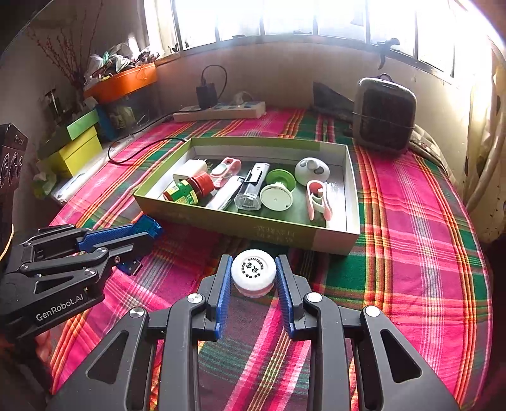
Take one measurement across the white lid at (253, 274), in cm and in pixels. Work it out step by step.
Physical span ≈ 2.9 cm
Edge pixels: (253, 249), (253, 297)
Span in the image = 297 − 249 = 48 px
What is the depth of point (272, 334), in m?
0.126
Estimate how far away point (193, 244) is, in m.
0.191
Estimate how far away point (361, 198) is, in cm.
21.5
